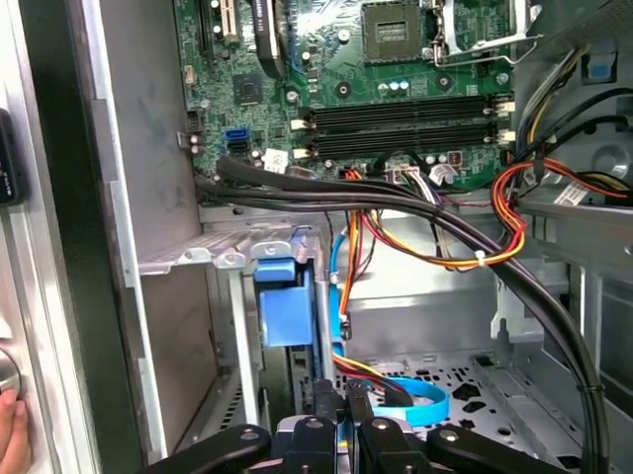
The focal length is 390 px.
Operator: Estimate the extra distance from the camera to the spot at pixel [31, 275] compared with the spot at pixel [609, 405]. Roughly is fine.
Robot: From the viewpoint, the spot at pixel [31, 275] is farther than the spot at pixel [609, 405] by approximately 135 mm.
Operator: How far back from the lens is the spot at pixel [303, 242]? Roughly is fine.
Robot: The distance between the lens and the spot at pixel [303, 242] is 220 mm.
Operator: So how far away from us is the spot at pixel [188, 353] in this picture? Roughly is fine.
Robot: The range from the camera to the spot at pixel [188, 353] is 270 mm.
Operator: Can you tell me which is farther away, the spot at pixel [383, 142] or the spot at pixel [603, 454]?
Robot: Checking the spot at pixel [383, 142] against the spot at pixel [603, 454], the farther from the camera turns out to be the spot at pixel [383, 142].
